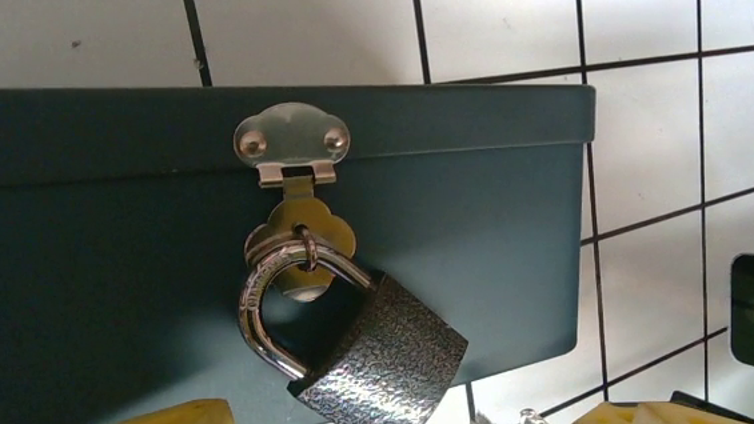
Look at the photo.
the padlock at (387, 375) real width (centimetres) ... 3.1
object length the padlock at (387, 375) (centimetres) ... 4.8
